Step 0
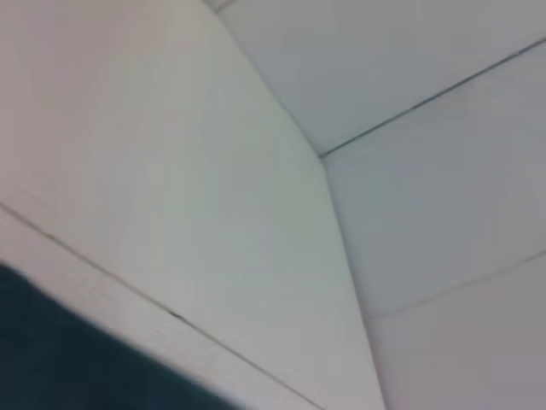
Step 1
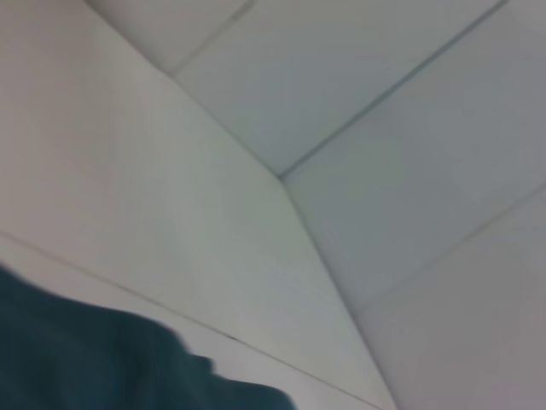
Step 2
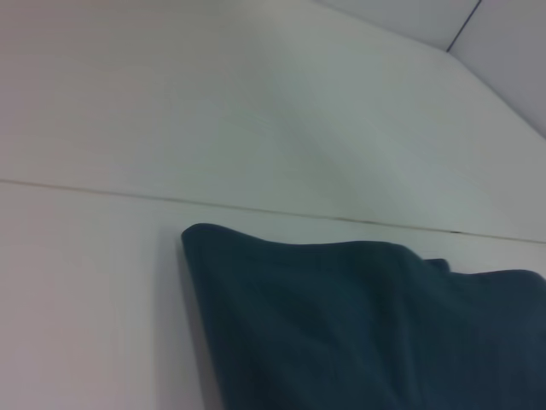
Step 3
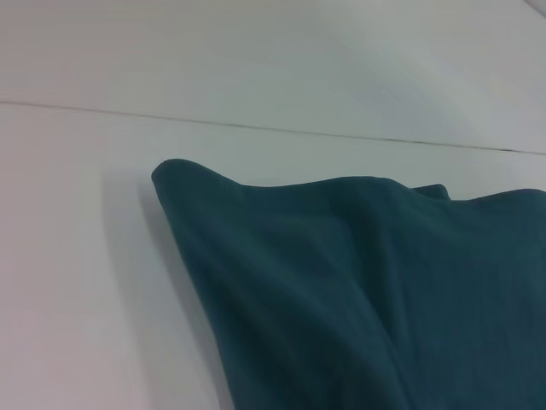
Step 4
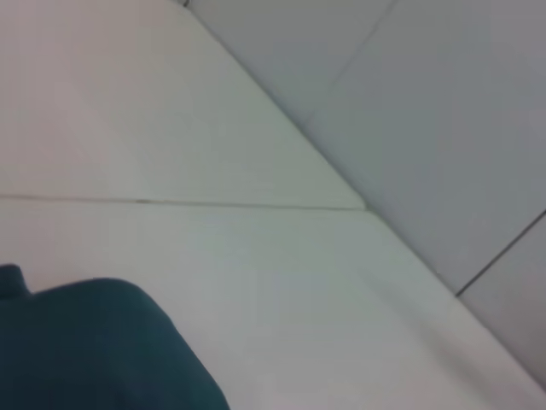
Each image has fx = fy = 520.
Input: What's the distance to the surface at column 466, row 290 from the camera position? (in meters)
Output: 0.760 m.
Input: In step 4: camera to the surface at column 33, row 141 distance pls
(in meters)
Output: 0.427 m.
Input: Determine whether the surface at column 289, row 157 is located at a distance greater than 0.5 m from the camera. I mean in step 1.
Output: Yes.
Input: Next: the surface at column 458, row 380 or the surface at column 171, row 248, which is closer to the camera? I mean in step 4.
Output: The surface at column 171, row 248.
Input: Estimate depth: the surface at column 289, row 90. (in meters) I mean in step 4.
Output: 0.957 m.
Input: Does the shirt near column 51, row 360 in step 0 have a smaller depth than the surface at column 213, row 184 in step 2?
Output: Yes.
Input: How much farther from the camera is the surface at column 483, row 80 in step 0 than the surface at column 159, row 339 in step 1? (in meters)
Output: 0.579 m.
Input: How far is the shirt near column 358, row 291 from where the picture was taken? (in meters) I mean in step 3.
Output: 0.285 m.
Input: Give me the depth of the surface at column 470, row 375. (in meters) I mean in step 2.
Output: 0.342 m.
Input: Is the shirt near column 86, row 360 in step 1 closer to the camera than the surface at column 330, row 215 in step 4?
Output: Yes.
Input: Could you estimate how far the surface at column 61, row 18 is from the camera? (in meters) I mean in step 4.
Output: 0.648 m.
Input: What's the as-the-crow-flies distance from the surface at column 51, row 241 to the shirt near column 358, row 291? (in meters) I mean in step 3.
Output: 0.161 m.
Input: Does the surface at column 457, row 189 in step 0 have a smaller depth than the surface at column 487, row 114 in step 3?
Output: No.
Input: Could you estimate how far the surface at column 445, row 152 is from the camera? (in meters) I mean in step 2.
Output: 0.658 m.
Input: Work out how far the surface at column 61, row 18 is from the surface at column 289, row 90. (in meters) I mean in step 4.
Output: 0.427 m.
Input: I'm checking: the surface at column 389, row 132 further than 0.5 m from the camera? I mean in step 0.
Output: Yes.
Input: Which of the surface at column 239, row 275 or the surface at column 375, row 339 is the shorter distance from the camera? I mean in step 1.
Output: The surface at column 239, row 275.
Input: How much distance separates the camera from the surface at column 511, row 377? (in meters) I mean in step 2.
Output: 0.358 m.
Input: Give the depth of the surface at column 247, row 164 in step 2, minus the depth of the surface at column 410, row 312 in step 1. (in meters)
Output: -0.518 m.
